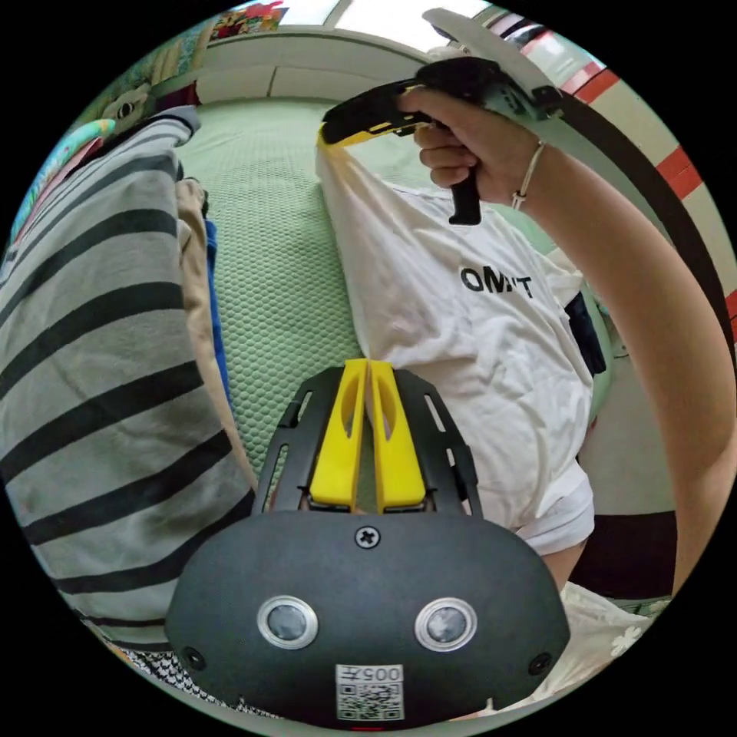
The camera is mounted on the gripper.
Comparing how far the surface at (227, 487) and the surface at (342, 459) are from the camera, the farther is the surface at (227, 487).
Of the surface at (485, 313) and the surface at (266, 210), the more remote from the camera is the surface at (485, 313).
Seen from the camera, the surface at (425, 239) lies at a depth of 29.4cm.
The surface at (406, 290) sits 25.6cm from the camera.
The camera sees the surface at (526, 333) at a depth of 32.1cm.
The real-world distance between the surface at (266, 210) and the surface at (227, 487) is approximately 30.9cm.
